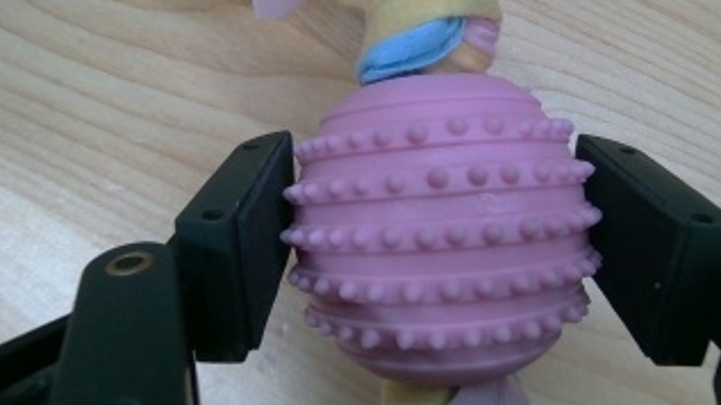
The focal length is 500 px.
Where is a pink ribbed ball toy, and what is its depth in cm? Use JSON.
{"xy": [435, 235], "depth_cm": 7.1}
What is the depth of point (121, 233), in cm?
14.1
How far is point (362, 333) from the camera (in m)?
0.075
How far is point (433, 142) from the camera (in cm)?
7.4
